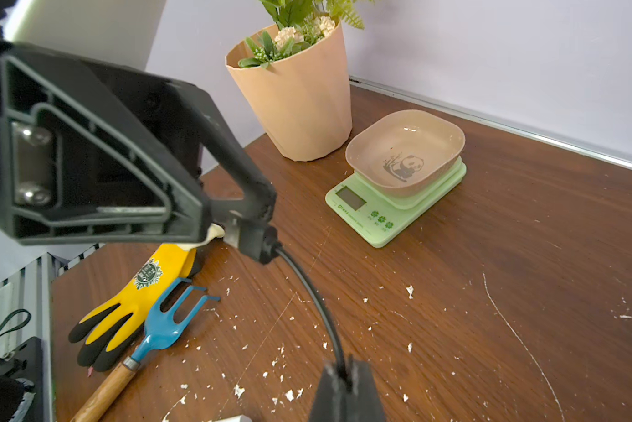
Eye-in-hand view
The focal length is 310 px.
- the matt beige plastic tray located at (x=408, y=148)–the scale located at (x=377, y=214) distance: 0.122 meters
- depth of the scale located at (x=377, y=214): 0.426 meters
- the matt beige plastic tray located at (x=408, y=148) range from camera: 0.478 meters
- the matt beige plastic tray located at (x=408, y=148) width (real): 0.139 meters
